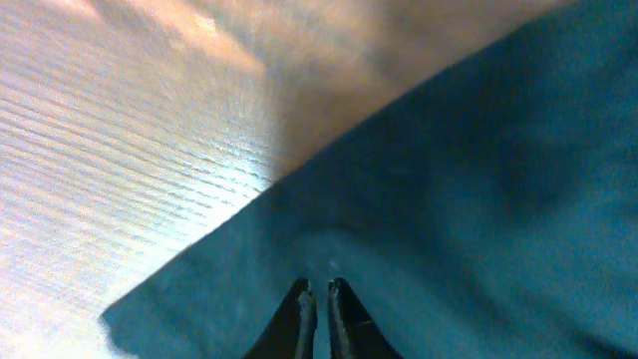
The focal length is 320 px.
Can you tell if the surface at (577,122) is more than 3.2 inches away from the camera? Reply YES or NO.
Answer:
YES
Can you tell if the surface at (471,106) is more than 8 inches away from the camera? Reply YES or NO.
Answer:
NO
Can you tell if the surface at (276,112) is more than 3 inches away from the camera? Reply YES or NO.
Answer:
YES
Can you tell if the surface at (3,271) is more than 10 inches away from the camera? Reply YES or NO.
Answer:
NO
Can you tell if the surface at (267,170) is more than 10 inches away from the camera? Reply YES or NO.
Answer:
NO
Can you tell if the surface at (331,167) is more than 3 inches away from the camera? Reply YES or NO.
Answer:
YES
